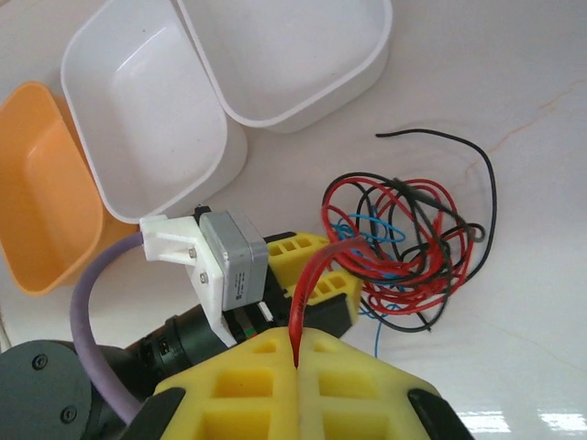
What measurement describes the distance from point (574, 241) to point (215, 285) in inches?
10.83

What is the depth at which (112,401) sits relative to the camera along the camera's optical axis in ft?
0.464

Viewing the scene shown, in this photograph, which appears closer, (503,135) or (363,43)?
(503,135)

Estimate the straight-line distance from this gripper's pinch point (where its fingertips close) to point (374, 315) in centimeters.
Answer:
23.6

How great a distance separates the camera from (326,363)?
73mm

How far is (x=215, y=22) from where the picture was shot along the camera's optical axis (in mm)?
397

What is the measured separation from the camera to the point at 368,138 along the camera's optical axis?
0.339m

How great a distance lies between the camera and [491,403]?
0.288 meters

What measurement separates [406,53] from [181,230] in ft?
0.886

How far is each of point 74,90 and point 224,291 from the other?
370mm

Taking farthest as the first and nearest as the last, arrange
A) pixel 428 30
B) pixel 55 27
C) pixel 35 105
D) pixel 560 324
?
pixel 55 27 → pixel 35 105 → pixel 428 30 → pixel 560 324

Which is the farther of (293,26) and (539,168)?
(293,26)

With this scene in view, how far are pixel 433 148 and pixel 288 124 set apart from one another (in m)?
0.130

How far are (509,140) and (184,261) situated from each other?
0.274 meters

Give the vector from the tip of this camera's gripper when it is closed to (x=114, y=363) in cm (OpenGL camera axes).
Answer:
(-8.8, -3.6, -8.0)

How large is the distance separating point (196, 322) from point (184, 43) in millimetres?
343

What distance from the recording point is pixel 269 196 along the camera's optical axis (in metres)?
0.373

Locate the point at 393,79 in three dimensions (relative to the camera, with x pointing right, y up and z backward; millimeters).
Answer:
(95, 131, -333)

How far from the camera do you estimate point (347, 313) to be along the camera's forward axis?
9.08 inches

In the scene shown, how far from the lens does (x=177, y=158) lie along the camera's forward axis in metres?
0.417

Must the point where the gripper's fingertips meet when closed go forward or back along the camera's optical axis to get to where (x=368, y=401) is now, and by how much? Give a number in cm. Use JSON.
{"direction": "back", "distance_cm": 3.4}

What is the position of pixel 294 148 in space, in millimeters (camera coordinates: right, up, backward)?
(3, 73, -366)

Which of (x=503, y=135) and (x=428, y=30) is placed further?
(x=428, y=30)

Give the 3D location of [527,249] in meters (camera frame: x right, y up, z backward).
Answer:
(0.189, -0.024, -0.286)

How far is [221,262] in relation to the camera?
0.169m

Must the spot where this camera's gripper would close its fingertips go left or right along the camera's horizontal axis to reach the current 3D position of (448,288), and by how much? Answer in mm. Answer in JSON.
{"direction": "right", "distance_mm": 125}

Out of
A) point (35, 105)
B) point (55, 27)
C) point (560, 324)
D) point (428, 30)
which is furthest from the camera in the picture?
point (55, 27)
